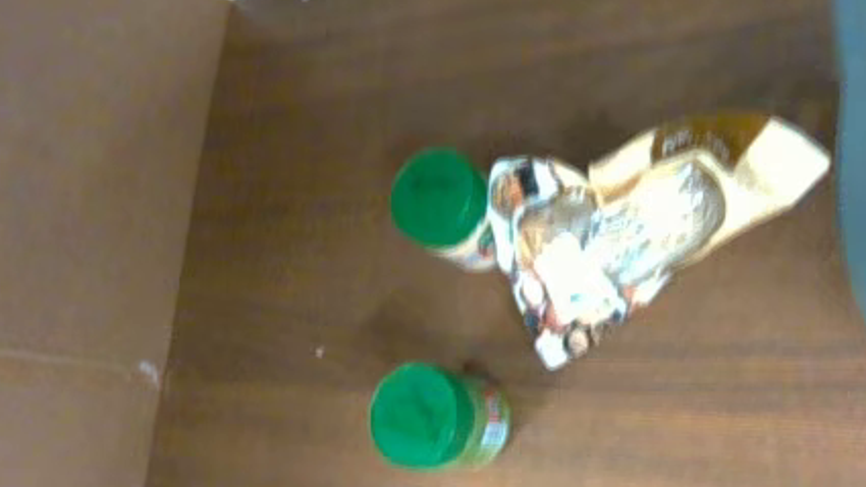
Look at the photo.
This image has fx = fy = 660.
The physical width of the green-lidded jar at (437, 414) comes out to 6.2 cm.
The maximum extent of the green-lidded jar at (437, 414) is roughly 9.6 cm.
